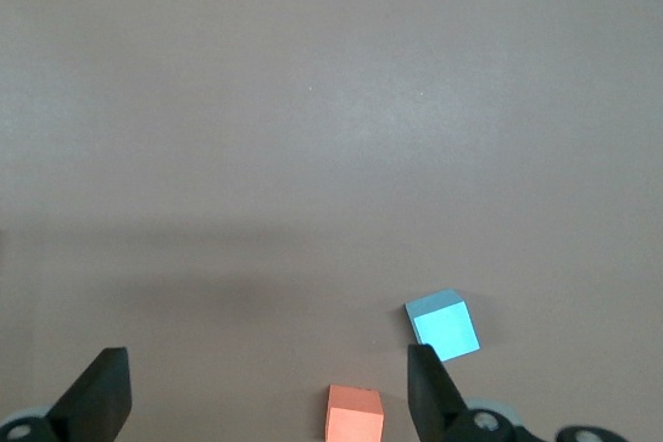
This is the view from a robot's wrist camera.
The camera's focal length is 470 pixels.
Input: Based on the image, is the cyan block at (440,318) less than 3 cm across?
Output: No
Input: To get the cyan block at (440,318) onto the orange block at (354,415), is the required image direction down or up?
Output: Down
